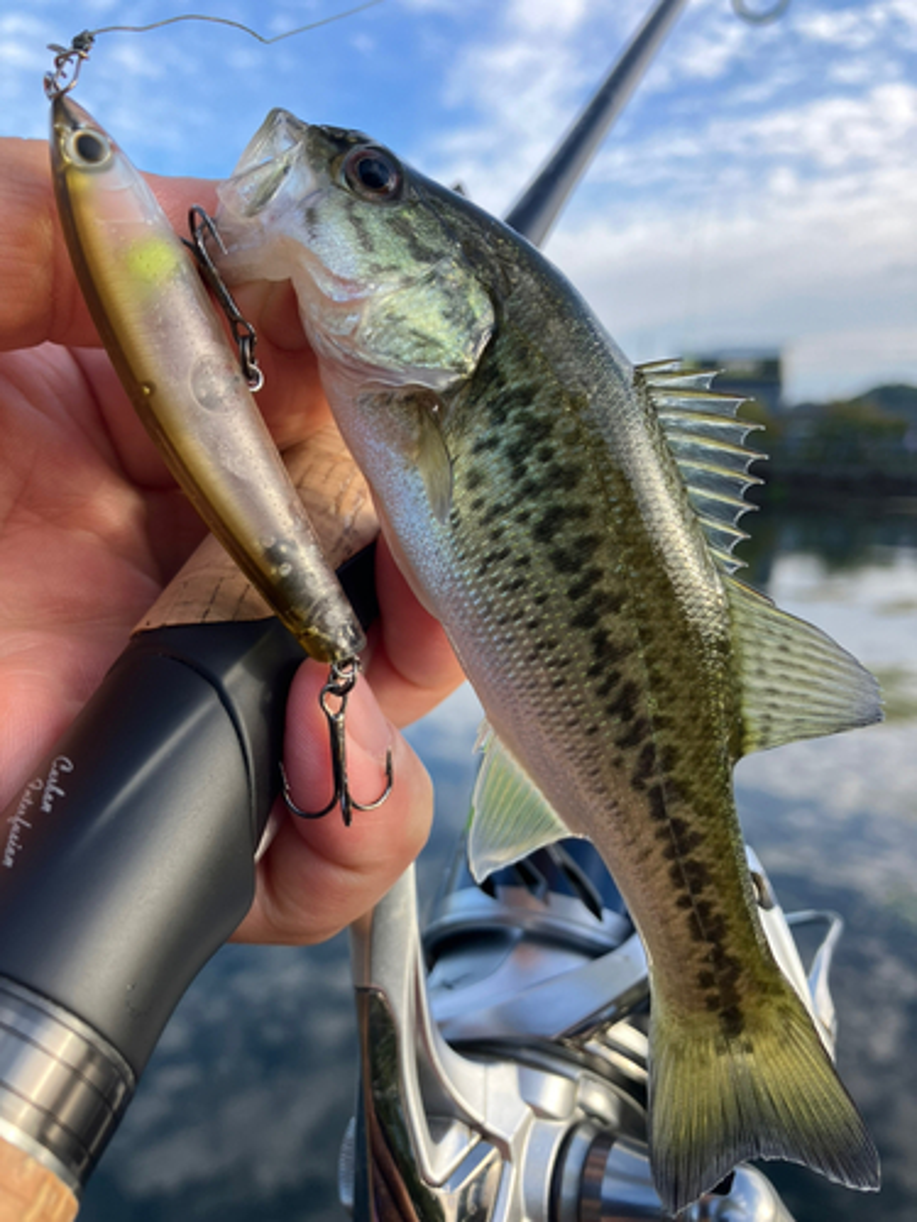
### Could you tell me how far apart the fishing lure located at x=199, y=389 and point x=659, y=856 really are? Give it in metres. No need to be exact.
About 0.10 m.

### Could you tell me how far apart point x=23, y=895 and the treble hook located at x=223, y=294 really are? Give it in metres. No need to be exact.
About 0.07 m.

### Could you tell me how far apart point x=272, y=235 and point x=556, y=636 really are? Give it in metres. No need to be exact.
About 0.07 m.

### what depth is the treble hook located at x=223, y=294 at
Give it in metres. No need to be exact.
0.13 m or so.

